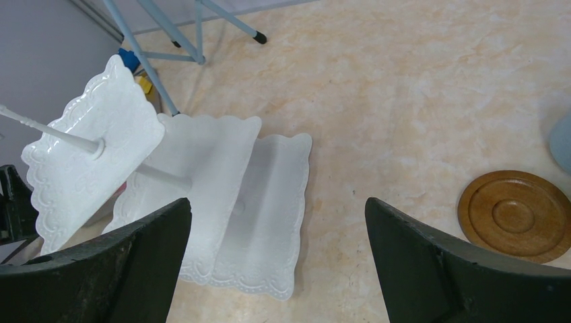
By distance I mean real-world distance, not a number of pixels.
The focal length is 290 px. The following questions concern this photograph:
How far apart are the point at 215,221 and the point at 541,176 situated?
384mm

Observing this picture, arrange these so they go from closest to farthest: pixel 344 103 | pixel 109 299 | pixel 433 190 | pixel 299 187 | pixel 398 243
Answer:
pixel 109 299, pixel 398 243, pixel 433 190, pixel 299 187, pixel 344 103

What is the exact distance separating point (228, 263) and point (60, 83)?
69.0cm

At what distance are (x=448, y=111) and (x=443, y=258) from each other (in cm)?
39.7

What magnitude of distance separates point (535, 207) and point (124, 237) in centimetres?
41.1

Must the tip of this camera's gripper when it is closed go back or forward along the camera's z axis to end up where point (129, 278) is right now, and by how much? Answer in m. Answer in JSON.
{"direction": "back", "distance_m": 0.061}

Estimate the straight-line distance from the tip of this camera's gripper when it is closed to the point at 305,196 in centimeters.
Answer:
30.4

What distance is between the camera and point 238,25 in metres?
0.565

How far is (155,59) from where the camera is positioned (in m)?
0.746

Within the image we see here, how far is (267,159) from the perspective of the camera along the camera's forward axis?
0.491m

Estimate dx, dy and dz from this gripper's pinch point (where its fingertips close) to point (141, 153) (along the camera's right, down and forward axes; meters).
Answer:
(-0.112, -0.028, 0.083)

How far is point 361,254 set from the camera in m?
0.387

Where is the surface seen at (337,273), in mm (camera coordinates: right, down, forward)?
(70, 148, 390)

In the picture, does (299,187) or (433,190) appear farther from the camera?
(299,187)

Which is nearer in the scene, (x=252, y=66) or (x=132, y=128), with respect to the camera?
(x=132, y=128)

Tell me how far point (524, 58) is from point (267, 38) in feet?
1.457

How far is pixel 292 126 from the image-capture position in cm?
50.5

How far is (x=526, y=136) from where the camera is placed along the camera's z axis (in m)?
0.363

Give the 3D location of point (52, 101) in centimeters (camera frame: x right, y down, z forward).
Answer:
(-60.0, -16.0, 73.8)

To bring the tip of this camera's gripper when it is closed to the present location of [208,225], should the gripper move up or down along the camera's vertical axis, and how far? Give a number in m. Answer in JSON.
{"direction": "down", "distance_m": 0.048}

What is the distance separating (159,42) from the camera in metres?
0.769

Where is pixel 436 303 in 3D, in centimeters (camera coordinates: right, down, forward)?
(4.3, 3.9, 8.1)

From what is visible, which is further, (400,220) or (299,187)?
(299,187)

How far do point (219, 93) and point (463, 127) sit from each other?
0.447 metres

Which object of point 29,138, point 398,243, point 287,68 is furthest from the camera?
point 29,138

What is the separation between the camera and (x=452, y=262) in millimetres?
74

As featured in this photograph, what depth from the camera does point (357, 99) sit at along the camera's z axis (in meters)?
0.476
